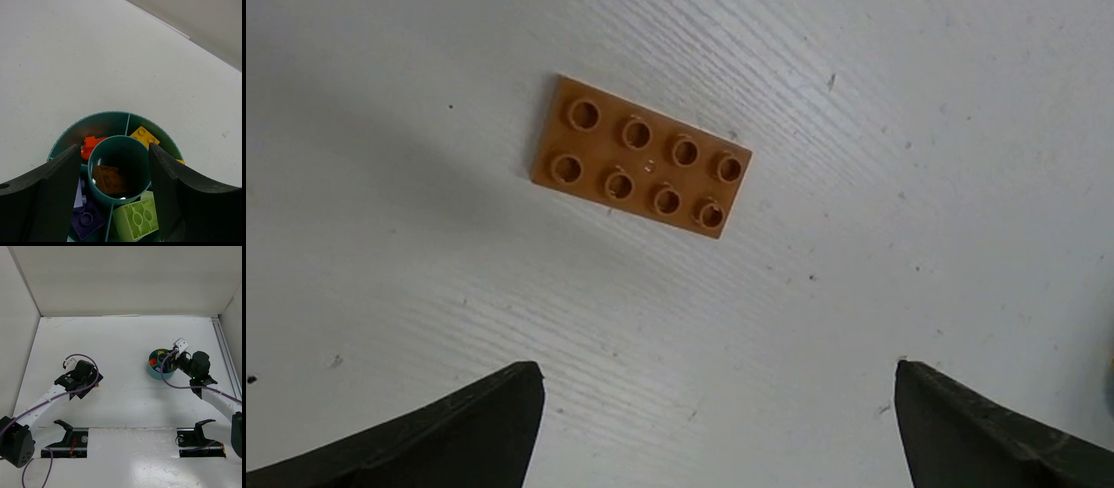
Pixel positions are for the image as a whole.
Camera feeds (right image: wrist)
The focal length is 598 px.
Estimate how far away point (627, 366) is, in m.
0.219
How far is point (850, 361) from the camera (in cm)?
26.4
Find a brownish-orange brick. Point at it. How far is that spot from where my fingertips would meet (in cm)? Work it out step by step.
Where the fingertips would meet: pixel (713, 373), depth ≈ 14.9 cm
Brownish-orange brick: pixel (641, 157), depth ≈ 18.0 cm
Forward = object depth - fingertip depth = 18.0 - 14.9 = 3.1 cm
Right of the fingertips ≈ -2.3 cm
Down from the fingertips ≈ -6.2 cm
Total distance = √(forward² + right² + down²) = √(3.1² + (-2.3)² + (-6.2)²) = 7.3 cm
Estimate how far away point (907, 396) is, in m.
0.141
